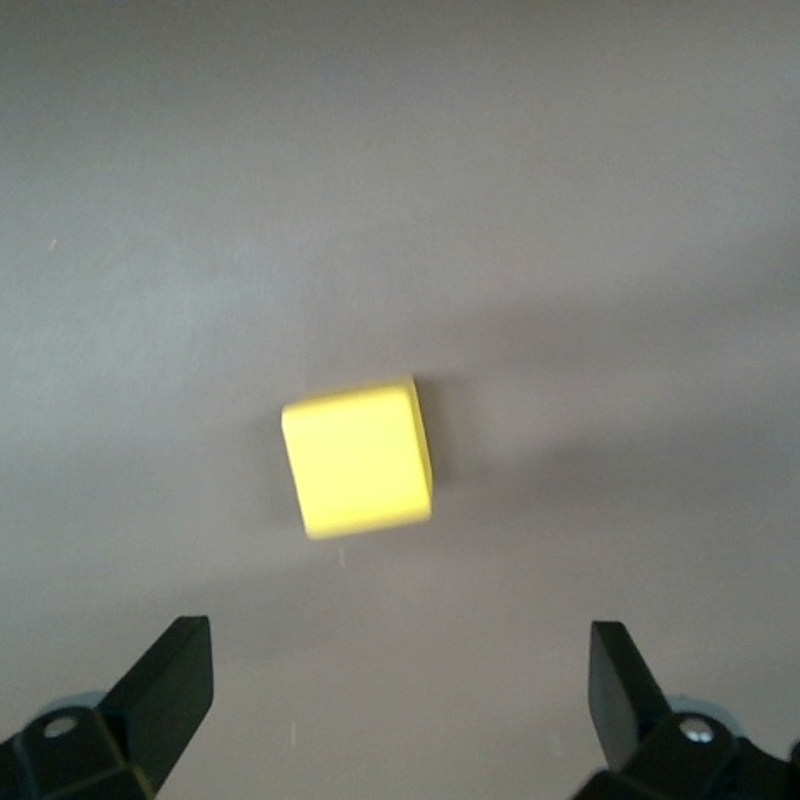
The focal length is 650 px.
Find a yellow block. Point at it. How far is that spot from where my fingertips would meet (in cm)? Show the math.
Where the fingertips would meet: pixel (406, 637), depth ~ 16.4 cm
Yellow block: pixel (355, 459), depth ~ 24.3 cm
Forward = object depth - fingertip depth = 24.3 - 16.4 = 7.9 cm
Right of the fingertips ~ -2.4 cm
Down from the fingertips ~ -3.9 cm
Total distance = sqrt(forward**2 + right**2 + down**2) = sqrt(7.9**2 + (-2.4)**2 + (-3.9)**2) = 9.1 cm
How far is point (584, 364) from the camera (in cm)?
28.9
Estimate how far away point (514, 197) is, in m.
0.277
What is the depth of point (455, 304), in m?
0.284
